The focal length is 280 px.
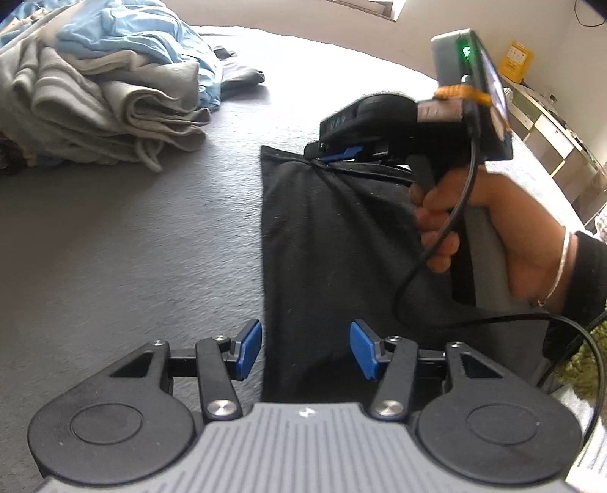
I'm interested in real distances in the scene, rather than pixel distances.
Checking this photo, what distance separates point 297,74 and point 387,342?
495 millimetres

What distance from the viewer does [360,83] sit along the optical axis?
490 millimetres

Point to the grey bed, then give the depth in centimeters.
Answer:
(125, 235), 18.6 centimeters

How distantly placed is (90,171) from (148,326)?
0.585ft

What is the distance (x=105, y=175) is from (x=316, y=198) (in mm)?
202

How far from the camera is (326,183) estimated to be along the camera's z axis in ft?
0.825

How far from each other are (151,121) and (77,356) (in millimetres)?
205

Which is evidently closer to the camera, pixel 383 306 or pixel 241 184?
pixel 383 306

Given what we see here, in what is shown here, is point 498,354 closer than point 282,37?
Yes

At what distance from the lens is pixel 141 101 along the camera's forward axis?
0.647ft

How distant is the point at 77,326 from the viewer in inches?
5.53

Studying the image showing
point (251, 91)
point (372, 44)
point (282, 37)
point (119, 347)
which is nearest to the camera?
point (119, 347)

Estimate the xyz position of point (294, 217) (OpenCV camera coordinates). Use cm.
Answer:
(-0.8, -3.2, 21.7)

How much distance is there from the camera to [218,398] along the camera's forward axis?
6.5 cm

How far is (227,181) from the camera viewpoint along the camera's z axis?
0.240 metres

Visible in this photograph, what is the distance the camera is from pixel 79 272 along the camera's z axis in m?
0.160

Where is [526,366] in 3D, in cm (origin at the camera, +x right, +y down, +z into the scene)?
(22.2, 10.8, 20.6)

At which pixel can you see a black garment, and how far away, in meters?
(334, 243), 0.216 meters

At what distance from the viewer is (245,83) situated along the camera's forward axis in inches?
13.73
